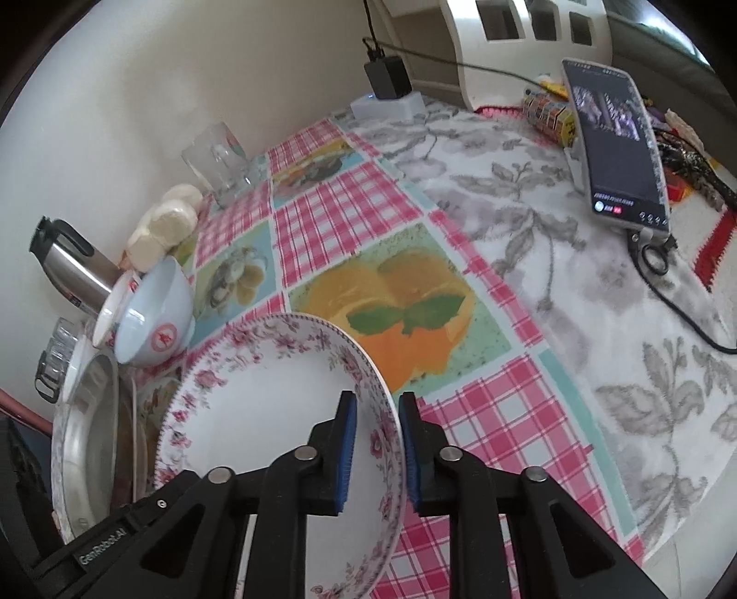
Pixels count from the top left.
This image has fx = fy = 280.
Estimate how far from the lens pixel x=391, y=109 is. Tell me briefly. Pixel x=391, y=109 sits about 31.6 centimeters away.
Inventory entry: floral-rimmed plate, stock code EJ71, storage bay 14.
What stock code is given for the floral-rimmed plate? Stock code EJ71
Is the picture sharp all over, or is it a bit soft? It's a bit soft and grainy, with fine details smudged.
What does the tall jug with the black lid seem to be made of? Its body looks like shiny metal, probably stainless steel.
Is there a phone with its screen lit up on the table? Yes, a phone with a lit screen is propped up on the right side.
